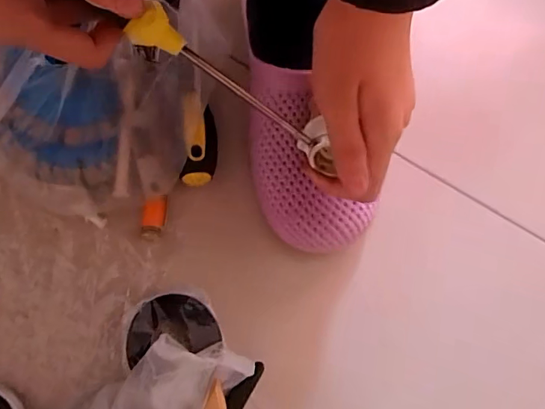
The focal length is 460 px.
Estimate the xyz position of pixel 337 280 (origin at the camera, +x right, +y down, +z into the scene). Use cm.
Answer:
(4.2, 5.0, 34.2)

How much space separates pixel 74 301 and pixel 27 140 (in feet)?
0.36

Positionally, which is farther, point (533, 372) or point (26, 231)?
point (533, 372)

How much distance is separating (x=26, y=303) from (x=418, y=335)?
263 mm

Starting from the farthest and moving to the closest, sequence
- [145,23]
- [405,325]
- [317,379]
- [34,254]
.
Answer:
[405,325]
[317,379]
[34,254]
[145,23]

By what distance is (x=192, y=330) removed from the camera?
0.28 m

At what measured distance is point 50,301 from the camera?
28.5cm

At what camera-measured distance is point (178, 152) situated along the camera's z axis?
1.063 feet

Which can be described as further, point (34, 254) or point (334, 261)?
point (334, 261)

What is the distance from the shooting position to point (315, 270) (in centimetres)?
34.2

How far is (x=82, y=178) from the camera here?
0.29 m

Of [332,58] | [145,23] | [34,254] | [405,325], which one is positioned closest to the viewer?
[145,23]

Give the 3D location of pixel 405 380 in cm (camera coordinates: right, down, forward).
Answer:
(8.2, 11.1, 33.7)

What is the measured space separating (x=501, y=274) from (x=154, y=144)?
269 mm

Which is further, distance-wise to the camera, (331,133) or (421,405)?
(421,405)

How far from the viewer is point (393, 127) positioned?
0.882 feet

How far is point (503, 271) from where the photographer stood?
379 millimetres

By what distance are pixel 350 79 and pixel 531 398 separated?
251 mm

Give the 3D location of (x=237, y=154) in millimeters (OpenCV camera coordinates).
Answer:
(-29, -40, 351)

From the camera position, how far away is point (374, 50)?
253 mm

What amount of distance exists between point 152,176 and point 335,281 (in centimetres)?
14.7

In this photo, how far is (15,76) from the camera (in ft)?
0.82

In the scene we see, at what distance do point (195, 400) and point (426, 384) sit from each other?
16.2 centimetres
